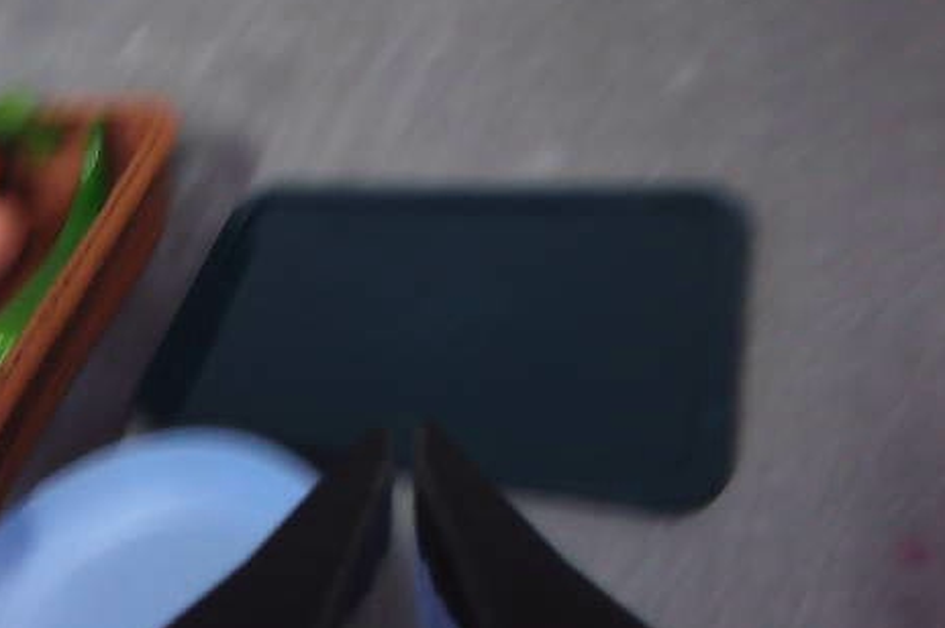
- L/R offset to the plate seen at column 115, row 567 from the tips?
- 11.9 cm left
- Estimate how much forward motion is left before the fingertips come level with the plate seen at column 115, row 567.
- 20.7 cm
